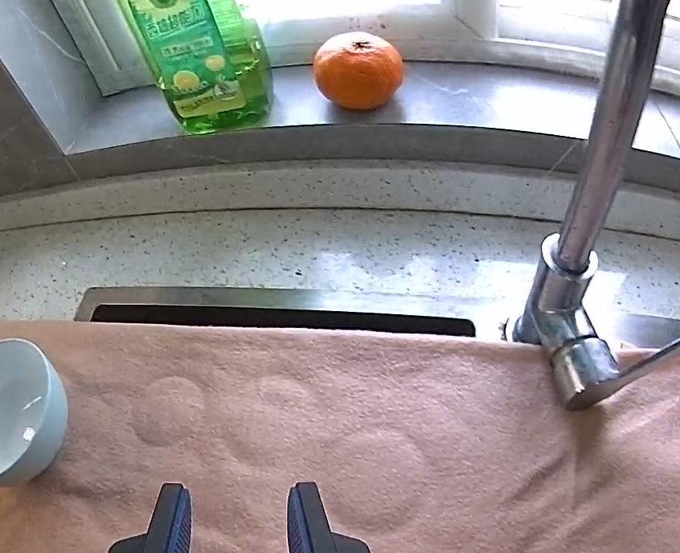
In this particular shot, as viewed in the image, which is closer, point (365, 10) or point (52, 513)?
point (52, 513)

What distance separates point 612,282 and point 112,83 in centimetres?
54.5

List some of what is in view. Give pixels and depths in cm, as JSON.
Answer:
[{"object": "orange", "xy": [358, 71], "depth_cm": 37.4}, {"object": "green soap bottle", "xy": [187, 29], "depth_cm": 33.1}, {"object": "chrome faucet", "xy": [613, 133], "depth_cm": 19.5}]

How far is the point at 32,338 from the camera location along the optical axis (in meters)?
0.37

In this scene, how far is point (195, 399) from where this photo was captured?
1.048ft

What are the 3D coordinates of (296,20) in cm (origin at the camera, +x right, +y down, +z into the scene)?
(-2.9, -25.2, 44.1)

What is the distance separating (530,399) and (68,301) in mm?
417

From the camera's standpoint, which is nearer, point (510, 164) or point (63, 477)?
point (63, 477)

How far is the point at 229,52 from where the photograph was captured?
0.35 metres

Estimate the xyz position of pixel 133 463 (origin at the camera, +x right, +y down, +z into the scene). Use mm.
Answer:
(-135, 123, 291)

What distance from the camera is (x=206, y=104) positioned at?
392 millimetres

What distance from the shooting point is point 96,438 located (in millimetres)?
305

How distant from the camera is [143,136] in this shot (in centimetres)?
43.9

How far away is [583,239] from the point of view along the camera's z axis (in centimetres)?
25.2

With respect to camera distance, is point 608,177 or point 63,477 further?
point 63,477

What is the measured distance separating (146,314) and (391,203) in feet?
0.78

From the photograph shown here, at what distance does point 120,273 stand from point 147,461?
0.22m

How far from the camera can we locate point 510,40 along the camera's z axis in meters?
0.43
